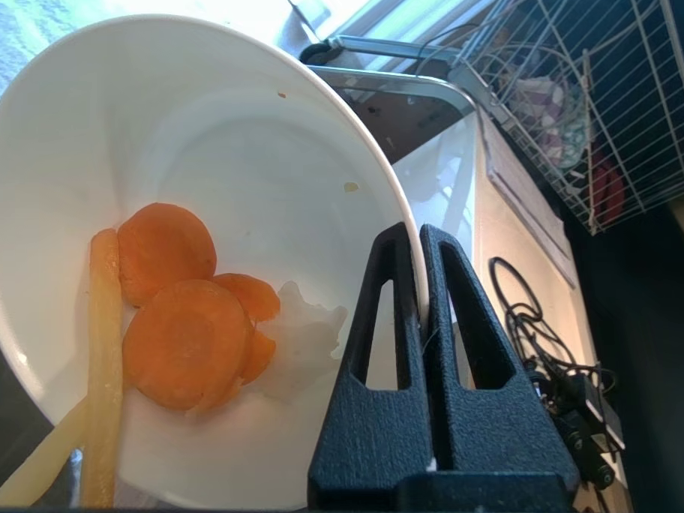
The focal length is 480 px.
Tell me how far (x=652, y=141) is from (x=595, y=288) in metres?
0.31

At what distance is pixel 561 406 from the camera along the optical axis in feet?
1.67

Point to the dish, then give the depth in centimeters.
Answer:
(194, 127), 18.5 centimeters

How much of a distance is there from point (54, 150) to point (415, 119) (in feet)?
2.71

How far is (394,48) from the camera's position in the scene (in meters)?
1.15

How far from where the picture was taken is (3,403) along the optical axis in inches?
11.98

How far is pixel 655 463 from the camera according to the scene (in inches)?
27.06

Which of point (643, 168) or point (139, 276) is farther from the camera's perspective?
point (643, 168)

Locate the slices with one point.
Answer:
(183,341)

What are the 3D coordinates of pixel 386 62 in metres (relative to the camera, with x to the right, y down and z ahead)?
(0.113, -0.484, 1.193)

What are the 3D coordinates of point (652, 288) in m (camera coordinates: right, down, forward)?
(0.589, 0.061, 0.865)

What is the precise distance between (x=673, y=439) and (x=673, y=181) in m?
0.46

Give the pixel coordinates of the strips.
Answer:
(103, 346)

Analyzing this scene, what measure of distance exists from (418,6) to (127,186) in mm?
1216

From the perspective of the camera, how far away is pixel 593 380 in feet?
1.83

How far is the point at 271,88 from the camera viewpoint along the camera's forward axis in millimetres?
160

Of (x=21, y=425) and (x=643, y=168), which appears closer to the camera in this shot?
(x=21, y=425)

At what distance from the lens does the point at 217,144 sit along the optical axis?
189mm

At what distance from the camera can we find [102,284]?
0.18 meters
